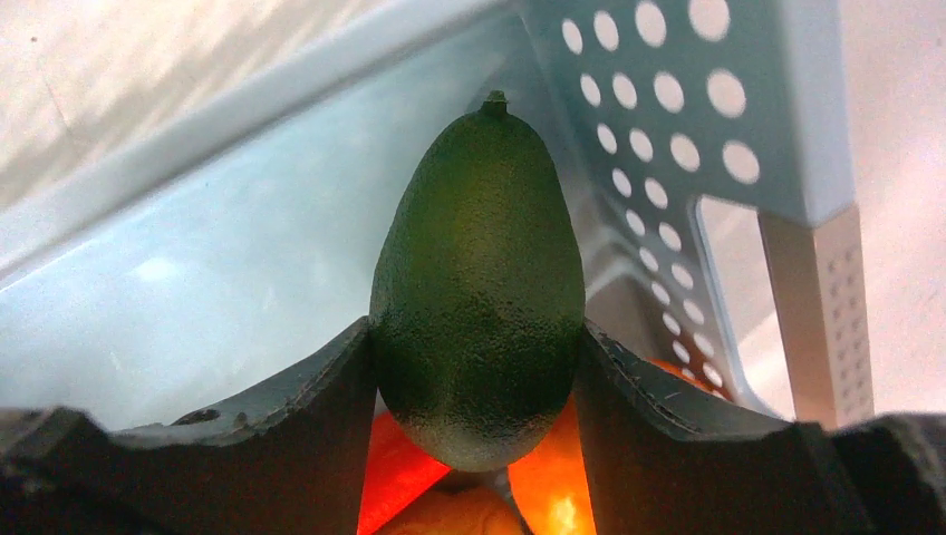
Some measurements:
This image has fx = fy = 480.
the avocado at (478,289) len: 3.7 in
